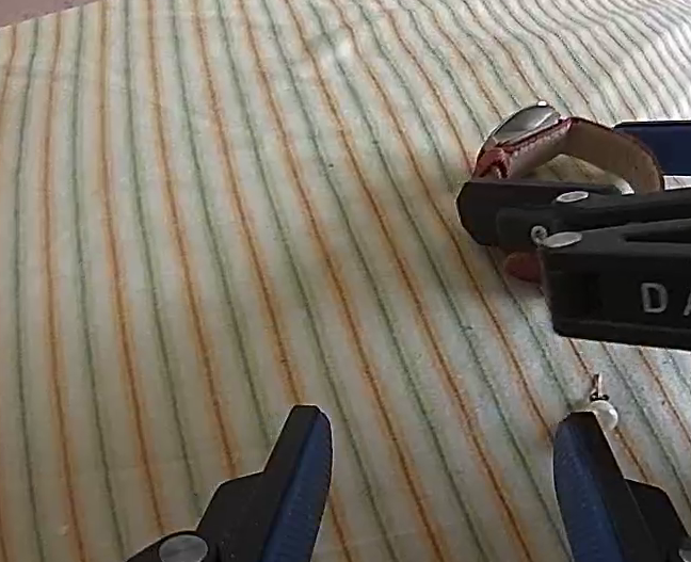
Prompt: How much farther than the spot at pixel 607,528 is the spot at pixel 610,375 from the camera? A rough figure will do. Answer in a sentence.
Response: Measured from the camera, the spot at pixel 610,375 sits behind the spot at pixel 607,528 by 84 mm.

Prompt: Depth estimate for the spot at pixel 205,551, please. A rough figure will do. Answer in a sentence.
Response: The spot at pixel 205,551 has a depth from the camera of 80 mm.

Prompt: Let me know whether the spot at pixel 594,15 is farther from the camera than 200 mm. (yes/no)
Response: yes

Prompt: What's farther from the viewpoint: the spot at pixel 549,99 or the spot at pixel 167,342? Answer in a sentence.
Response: Of the spot at pixel 549,99 and the spot at pixel 167,342, the one farther from the camera is the spot at pixel 549,99.

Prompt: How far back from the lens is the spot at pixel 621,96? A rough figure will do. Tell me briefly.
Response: The depth of the spot at pixel 621,96 is 235 mm.

